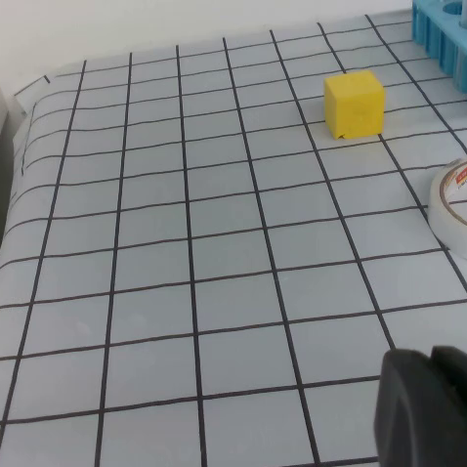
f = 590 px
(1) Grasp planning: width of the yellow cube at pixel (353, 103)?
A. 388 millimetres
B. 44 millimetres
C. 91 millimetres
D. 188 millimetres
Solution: B. 44 millimetres
